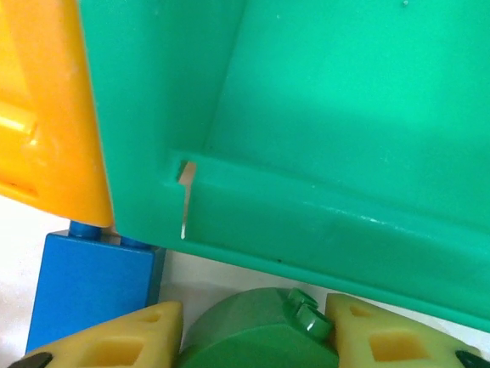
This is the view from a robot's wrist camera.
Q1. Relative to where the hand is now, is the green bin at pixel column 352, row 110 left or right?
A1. right

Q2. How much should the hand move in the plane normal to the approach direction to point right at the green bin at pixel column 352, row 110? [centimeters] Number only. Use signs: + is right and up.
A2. (3.5, 4.9)

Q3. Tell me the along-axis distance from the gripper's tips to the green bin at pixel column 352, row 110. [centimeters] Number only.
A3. 3.7

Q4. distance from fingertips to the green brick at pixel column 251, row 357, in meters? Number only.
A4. 0.016

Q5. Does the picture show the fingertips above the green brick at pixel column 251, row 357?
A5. yes

